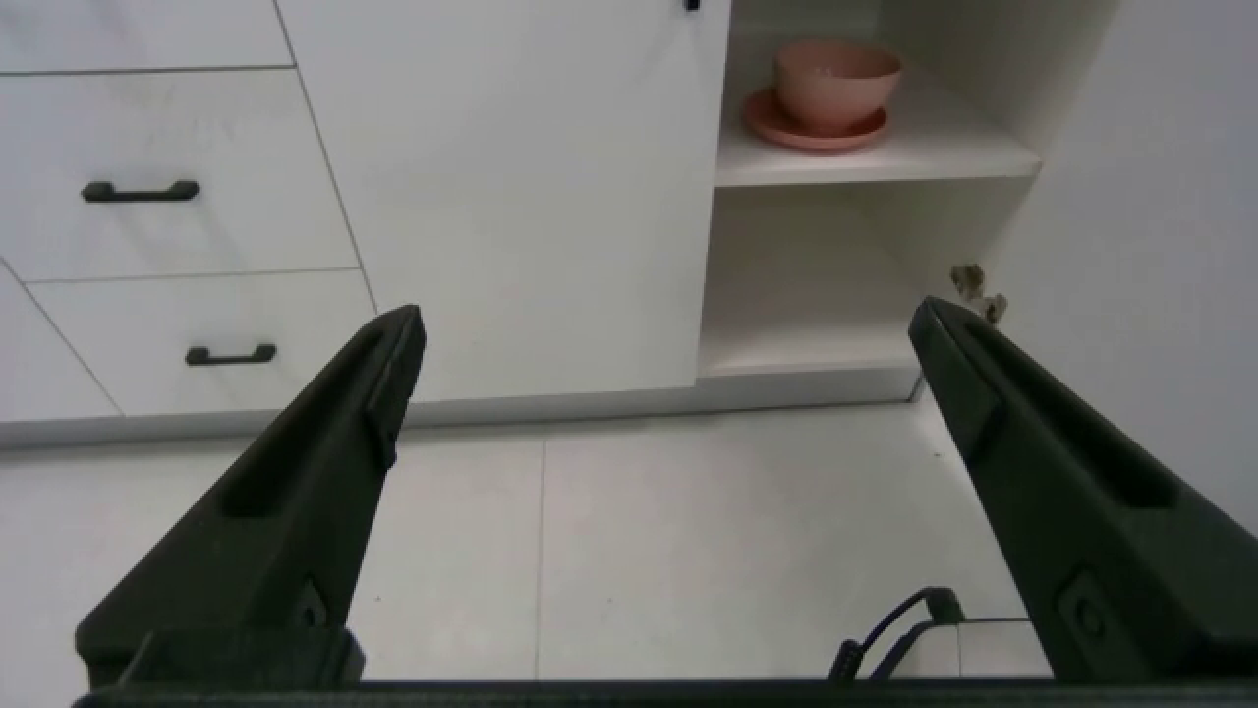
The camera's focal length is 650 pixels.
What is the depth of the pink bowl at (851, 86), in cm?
71.1
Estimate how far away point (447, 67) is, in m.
0.582
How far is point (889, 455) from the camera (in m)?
0.923
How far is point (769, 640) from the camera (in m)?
0.737
